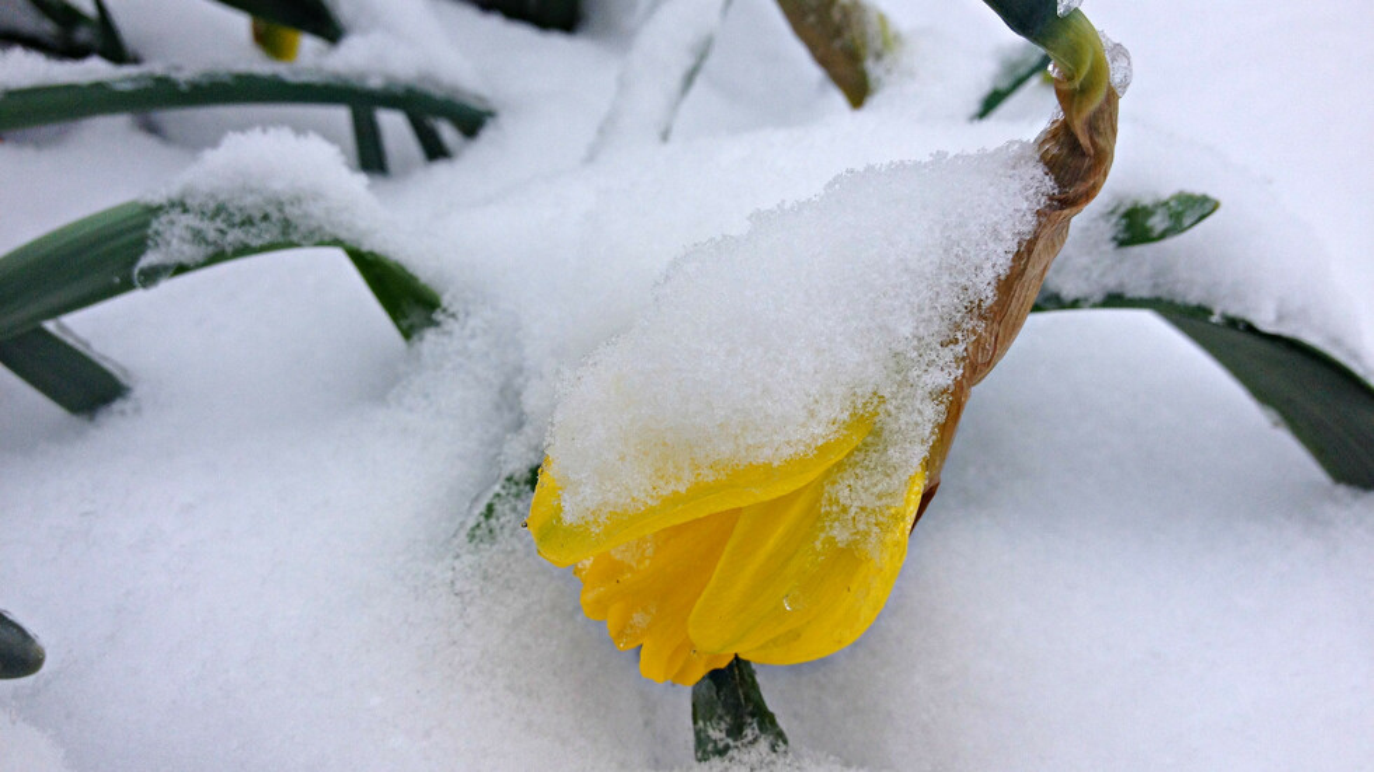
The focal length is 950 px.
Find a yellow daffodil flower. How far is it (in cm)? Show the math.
Pixel: (778, 516)
Opposite edges: (644, 673), (1115, 95)
Apparent size = √((1115 - 644)² + (673 - 95)²) = 746 px
Actual size ≈ 8.3 cm
Distance from the camera = focal length × actual size / apparent size = 950 × 8.3 / 746 = 10.6 cm
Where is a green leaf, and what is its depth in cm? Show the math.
Pixel: (1161, 217)
Opposite edges: (1113, 234), (1220, 202)
Apparent size = √((1220 - 1113)² + (234 - 202)²) = 112 px
Actual size ≈ 1.7 cm
Distance from the camera = focal length × actual size / apparent size = 950 × 1.7 / 112 = 14.4 cm
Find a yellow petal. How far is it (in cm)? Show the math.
Pixel: (680, 503)
Opposite edges: (534, 540), (868, 433)
Apparent size = √((868 - 534)² + (540 - 433)²) = 351 px
Actual size ≈ 3.7 cm
Distance from the camera = focal length × actual size / apparent size = 950 × 3.7 / 351 = 10.0 cm
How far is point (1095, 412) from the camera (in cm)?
18.8
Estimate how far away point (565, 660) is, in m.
0.14
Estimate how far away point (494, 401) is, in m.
0.17
